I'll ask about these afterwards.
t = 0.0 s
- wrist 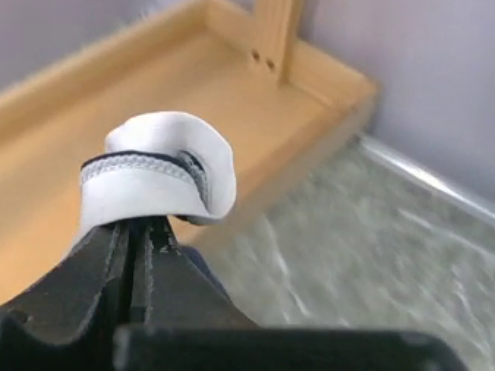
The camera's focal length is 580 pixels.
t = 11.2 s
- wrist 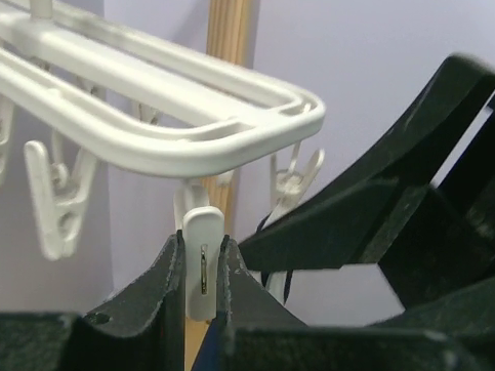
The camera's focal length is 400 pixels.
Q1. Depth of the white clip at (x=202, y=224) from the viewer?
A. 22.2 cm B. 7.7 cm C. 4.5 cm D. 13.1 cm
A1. D

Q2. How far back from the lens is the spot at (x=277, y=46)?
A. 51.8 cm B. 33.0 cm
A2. A

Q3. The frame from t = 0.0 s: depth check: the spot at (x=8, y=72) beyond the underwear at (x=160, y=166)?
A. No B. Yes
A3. B

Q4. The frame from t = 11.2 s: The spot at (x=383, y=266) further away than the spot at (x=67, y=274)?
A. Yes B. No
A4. B

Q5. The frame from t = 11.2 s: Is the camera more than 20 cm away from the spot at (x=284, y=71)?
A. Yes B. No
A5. A

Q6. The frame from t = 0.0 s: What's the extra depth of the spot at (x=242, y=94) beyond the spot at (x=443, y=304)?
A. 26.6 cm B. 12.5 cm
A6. B

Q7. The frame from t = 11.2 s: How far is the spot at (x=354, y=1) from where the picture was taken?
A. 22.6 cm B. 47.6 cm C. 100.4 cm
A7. B

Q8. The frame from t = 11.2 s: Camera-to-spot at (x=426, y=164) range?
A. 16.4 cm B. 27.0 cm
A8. A

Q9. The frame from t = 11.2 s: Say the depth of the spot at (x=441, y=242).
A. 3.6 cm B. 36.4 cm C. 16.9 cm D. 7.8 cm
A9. C

